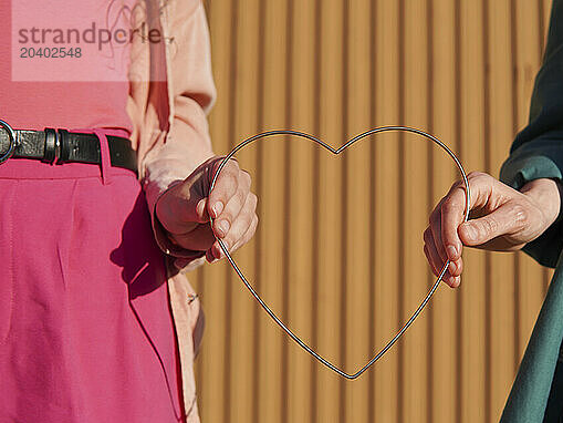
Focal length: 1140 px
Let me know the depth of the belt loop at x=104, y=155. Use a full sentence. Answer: The camera sees the belt loop at x=104, y=155 at a depth of 128 centimeters.
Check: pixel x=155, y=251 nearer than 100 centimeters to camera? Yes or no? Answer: no
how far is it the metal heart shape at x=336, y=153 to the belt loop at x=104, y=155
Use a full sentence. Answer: Taking depth into account, the metal heart shape at x=336, y=153 and the belt loop at x=104, y=155 are 27 centimeters apart.
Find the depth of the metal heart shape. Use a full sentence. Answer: The metal heart shape is at a depth of 132 centimeters.
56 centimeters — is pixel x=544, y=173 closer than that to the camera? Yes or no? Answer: no
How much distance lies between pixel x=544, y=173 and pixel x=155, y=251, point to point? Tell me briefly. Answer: Straight-line distance, pixel x=544, y=173 to pixel x=155, y=251: 47 centimeters.
